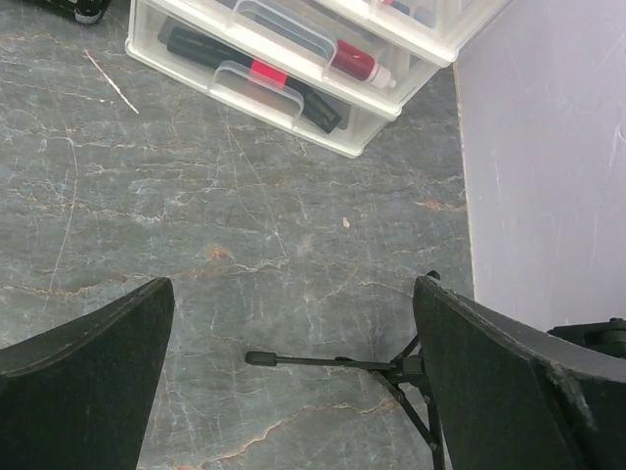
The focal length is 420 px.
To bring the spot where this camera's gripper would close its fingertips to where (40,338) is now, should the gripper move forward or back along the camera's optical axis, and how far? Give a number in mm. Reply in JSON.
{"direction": "back", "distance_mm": 60}

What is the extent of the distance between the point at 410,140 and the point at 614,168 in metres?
0.19

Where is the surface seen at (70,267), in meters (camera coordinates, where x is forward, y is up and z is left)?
(0.276, -0.022, 0.162)

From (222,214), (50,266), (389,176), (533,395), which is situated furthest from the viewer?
(389,176)

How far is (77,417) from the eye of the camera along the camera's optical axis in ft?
0.27

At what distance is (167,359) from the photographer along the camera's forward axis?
28.1 cm

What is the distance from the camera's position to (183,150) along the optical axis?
345 mm

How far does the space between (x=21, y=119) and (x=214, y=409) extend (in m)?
0.25

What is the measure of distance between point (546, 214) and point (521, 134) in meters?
0.11

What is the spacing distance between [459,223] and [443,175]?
5.8cm

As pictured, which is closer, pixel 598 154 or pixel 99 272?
pixel 99 272

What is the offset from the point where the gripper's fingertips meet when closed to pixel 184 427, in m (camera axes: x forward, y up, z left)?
(0.121, -0.108, 0.077)

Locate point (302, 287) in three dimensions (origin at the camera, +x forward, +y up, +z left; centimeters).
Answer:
(34.7, -4.3, 0.9)

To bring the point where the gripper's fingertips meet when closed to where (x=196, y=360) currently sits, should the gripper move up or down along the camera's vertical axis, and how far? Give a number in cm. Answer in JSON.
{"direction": "down", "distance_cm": 7.0}

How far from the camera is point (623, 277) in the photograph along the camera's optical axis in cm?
34.4

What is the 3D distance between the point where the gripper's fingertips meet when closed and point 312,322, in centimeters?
19.7

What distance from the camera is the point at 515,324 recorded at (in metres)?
0.10

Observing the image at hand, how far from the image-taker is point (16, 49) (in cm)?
31.4

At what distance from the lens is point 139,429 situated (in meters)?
0.11

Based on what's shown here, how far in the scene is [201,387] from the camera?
28.4 centimetres

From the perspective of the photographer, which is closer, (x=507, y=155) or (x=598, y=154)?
(x=598, y=154)

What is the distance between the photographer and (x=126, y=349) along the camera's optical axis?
10.6cm

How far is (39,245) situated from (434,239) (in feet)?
1.13

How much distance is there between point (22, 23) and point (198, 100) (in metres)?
0.14

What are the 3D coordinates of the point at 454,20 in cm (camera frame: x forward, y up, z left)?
(29.5, 14.9, -9.8)

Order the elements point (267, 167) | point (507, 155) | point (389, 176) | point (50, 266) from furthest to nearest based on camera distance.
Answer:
1. point (507, 155)
2. point (389, 176)
3. point (267, 167)
4. point (50, 266)

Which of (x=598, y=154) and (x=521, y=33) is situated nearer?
(x=598, y=154)
